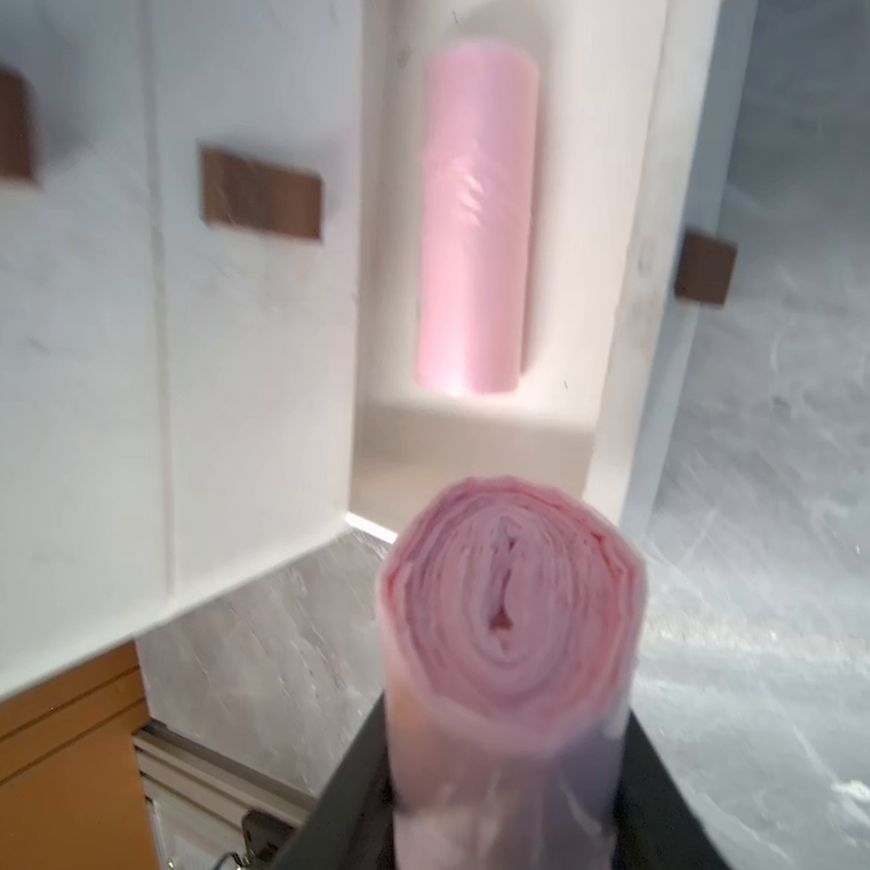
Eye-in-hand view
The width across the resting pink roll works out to 46 millimeters.
